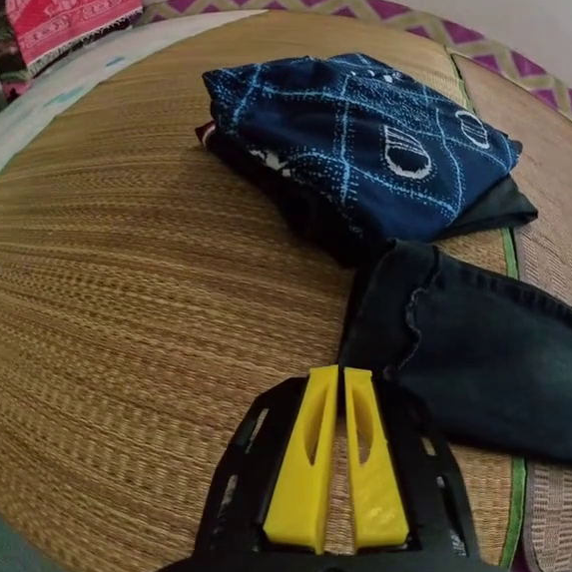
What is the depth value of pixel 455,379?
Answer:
0.180 m.
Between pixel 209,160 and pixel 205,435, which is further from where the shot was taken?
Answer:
Pixel 209,160.
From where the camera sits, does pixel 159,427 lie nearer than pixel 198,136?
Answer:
Yes.
